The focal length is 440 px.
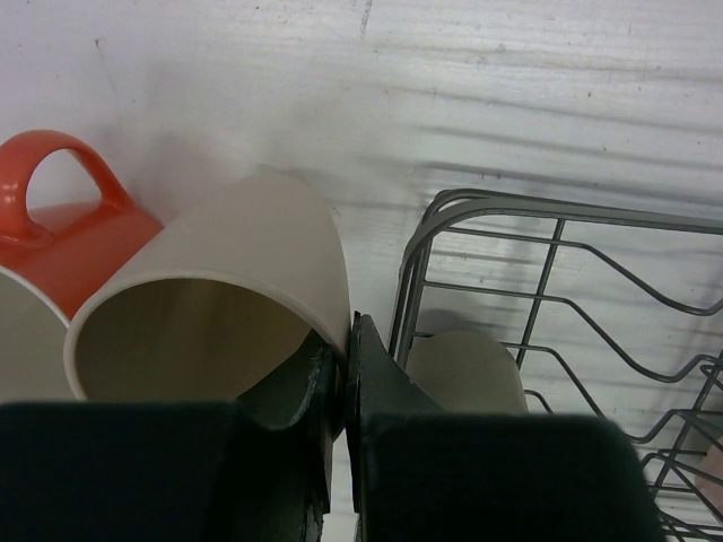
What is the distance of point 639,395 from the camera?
10.88 inches

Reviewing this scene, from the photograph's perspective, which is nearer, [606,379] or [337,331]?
[337,331]

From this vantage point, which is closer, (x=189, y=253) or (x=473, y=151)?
(x=189, y=253)

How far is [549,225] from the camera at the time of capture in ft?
0.768

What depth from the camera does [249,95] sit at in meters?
0.212

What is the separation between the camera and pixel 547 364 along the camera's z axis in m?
0.268

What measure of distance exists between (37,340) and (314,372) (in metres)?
0.176

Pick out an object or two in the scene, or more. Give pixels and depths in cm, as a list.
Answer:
- round beige mug (226, 271): 11.4 cm
- orange mug (78, 244): 17.1 cm

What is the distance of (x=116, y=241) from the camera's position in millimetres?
192

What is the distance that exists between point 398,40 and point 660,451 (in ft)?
0.995

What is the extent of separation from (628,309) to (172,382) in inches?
9.50

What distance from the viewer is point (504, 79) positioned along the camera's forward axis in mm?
207

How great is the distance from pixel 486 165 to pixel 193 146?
0.149m

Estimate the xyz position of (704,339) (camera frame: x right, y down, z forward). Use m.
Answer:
(0.200, 0.039, 0.259)

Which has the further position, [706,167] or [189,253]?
[706,167]

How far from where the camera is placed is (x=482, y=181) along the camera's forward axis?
0.739 feet

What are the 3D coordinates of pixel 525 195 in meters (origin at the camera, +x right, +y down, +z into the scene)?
(0.081, -0.041, 0.227)

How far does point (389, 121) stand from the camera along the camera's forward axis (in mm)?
215
